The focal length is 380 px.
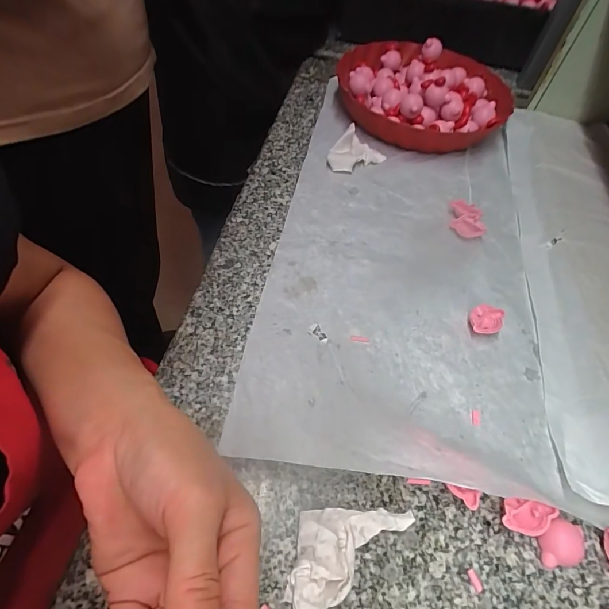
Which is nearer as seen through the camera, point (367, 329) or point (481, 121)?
point (367, 329)

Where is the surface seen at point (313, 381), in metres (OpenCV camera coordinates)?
(0.007, 0.061, 0.303)

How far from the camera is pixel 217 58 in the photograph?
673 mm

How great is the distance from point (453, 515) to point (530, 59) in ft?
2.368

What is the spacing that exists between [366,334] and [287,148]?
298mm

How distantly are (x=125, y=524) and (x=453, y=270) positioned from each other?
1.145 ft

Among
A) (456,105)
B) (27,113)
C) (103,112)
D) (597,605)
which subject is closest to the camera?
(597,605)

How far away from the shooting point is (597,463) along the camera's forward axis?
288mm

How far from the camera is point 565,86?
0.539 metres

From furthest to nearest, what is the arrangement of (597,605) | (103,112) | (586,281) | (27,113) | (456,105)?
(456,105) → (586,281) → (103,112) → (27,113) → (597,605)

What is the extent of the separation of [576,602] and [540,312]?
233mm

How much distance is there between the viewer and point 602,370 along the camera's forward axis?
0.332 meters

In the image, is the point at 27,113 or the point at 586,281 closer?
the point at 27,113

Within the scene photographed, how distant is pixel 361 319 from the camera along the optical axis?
35.9 cm

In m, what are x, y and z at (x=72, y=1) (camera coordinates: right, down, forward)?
(-0.169, -0.221, 0.279)

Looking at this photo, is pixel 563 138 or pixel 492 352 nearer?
pixel 492 352

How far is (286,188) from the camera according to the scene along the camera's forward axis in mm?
460

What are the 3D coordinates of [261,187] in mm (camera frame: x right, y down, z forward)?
(-51, -140, 459)

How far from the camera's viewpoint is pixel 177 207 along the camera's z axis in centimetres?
86.6

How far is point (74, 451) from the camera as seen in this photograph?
184 millimetres

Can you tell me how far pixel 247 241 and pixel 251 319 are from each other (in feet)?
0.328

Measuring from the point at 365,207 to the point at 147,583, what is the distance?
0.395 metres

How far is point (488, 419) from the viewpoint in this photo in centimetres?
31.5
